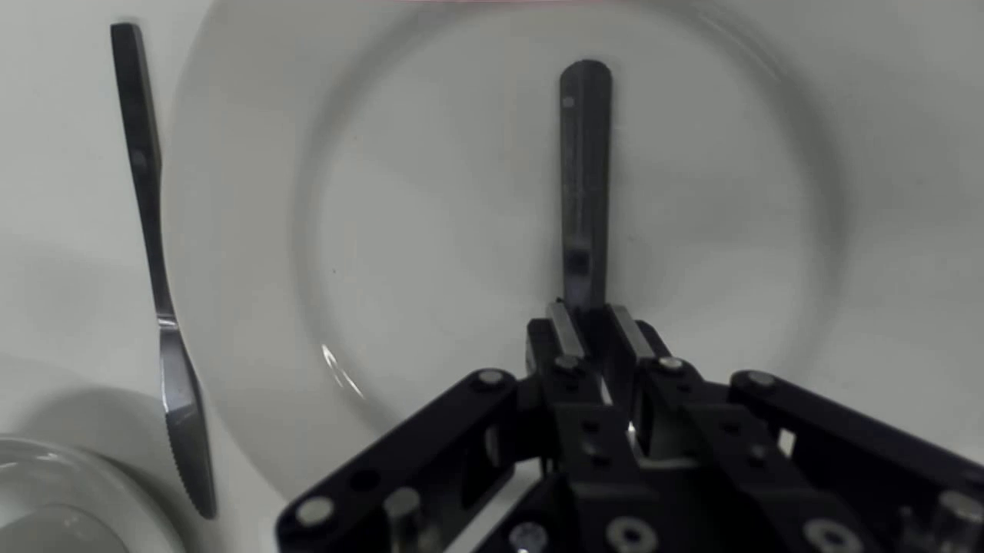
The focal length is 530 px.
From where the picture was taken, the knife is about 20.5 centimetres away.
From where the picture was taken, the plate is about 19.3 centimetres away.
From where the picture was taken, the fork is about 16.5 centimetres away.
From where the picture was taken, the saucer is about 23.4 centimetres away.
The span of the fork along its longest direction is 7.8 centimetres.
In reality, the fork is 1.5 centimetres wide.
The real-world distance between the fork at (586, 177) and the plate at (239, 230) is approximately 12.5 centimetres.
